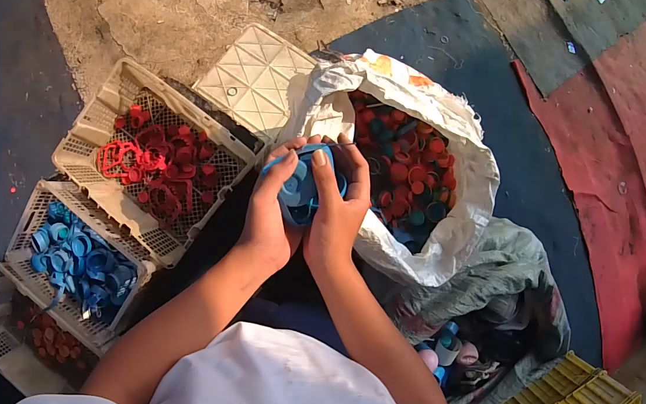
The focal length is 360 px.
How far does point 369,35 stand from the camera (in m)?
1.480

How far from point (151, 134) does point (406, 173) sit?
0.709 meters

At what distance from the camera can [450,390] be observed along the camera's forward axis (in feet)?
2.821

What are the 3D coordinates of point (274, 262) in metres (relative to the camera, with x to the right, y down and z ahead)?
(-0.055, 0.068, 0.401)

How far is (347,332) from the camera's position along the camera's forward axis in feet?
1.310

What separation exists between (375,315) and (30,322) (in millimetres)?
1120

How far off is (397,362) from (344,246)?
0.150 meters

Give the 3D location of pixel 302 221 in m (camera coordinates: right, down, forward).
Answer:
(-0.024, 0.023, 0.428)

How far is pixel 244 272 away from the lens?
38.1cm

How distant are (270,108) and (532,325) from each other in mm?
993

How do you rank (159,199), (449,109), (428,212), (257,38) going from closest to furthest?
(449,109) → (428,212) → (159,199) → (257,38)

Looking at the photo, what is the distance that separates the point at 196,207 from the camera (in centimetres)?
95.8

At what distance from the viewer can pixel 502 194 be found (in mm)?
1582

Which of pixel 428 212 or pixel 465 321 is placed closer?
pixel 428 212

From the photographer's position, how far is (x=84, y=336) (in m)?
0.733

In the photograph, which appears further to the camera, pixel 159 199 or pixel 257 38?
pixel 257 38

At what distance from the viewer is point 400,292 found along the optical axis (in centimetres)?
70.9

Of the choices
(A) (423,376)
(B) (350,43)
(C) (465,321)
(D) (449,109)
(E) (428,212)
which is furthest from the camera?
(B) (350,43)

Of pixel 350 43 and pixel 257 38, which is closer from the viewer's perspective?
pixel 257 38

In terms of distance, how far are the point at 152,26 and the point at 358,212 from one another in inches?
58.25

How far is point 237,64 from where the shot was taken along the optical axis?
1.093 metres

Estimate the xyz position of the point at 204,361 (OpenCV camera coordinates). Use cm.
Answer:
(-11.6, 16.0, 32.1)

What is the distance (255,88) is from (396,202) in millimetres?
662
